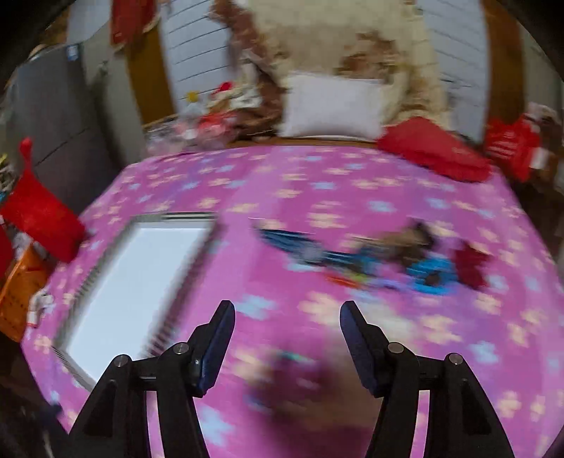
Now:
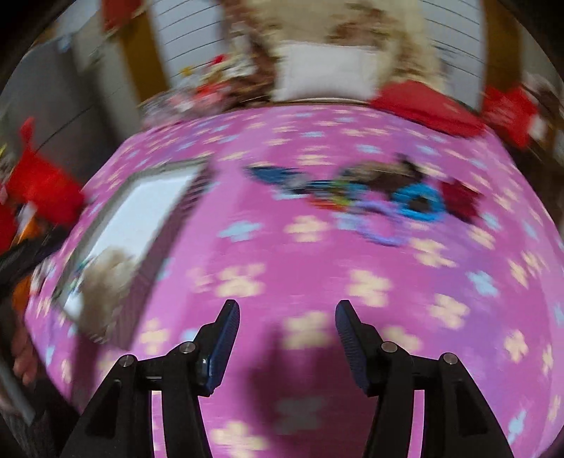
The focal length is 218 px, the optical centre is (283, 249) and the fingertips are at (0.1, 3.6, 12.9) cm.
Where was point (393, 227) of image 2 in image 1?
[404, 305]
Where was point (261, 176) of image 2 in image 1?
[273, 240]
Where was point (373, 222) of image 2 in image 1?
[387, 300]
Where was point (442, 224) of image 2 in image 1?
[451, 297]
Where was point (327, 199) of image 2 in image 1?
[342, 273]
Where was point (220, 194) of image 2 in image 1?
[229, 257]
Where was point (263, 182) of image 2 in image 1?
[275, 247]
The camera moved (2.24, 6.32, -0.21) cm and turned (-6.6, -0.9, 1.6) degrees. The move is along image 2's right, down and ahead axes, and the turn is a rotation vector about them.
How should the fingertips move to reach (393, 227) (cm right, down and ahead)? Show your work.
Match in image 1: (404, 305)
Lens distortion: too large to triangulate
Depth by eye ≈ 23.7 cm
Right of the camera ≈ 13.2 cm
Down from the camera ≈ -2.8 cm
Offset = (right, down, depth) − fingertips = (13.2, -2.8, 23.7) − (0.1, 3.6, 12.9) = (13.1, -6.4, 10.8) cm
Is that point where the fingertips would close? no
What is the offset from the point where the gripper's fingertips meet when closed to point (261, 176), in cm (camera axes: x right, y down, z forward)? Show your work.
Match in image 1: (273, 240)
Lens distortion: too large to triangulate
Depth by eye ≈ 32.1 cm
Right of the camera ≈ -3.3 cm
Down from the camera ≈ -11.3 cm
Offset = (right, down, depth) − fingertips = (-3.3, -11.3, 32.1) − (0.1, 3.6, 12.9) = (-3.4, -14.9, 19.2) cm
Is that point where the fingertips would close? no
